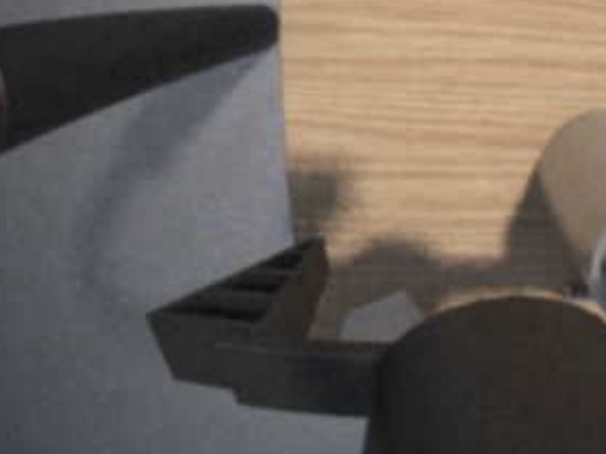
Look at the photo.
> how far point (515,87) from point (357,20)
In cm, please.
8.4 centimeters
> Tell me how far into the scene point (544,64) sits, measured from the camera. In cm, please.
18.3 centimeters
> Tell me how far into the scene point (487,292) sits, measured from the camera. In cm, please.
24.9 centimeters
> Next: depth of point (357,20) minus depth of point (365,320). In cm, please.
-6.0 centimeters
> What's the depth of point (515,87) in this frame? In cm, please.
19.3 centimeters
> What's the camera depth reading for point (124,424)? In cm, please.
158.7 centimeters
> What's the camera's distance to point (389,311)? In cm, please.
25.0 centimeters
